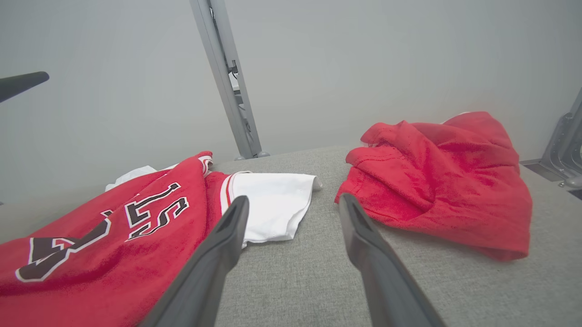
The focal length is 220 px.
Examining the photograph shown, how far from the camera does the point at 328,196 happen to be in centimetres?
25.9

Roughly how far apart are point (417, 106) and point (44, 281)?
2.355ft

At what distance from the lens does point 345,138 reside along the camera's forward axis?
629mm

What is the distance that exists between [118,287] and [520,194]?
1.103 feet

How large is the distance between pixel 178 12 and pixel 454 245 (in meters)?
0.645

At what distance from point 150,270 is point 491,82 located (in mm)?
764

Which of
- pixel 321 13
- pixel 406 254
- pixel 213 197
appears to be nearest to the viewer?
pixel 406 254

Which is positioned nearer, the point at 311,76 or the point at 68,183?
the point at 311,76

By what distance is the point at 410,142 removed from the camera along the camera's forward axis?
0.806ft

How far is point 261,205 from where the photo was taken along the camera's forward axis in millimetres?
251

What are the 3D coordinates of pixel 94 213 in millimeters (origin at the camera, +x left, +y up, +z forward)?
(246, -65, 274)

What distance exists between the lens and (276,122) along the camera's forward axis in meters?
0.619

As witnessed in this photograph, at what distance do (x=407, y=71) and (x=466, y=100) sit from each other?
179mm

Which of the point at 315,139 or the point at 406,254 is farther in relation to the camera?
the point at 315,139

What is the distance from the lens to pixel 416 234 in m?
0.196

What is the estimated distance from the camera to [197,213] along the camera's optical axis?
0.756 feet

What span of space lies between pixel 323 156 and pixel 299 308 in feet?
0.747

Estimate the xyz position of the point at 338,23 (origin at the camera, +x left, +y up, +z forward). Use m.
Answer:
(-0.110, 0.312, 0.498)

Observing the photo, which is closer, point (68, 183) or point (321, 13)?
point (321, 13)

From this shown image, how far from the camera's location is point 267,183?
26.9cm

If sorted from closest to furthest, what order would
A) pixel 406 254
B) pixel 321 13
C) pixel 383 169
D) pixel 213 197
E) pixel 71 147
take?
1. pixel 406 254
2. pixel 383 169
3. pixel 213 197
4. pixel 321 13
5. pixel 71 147

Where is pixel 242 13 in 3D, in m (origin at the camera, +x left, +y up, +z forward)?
(0.108, 0.337, 0.501)

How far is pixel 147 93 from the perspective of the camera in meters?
0.570
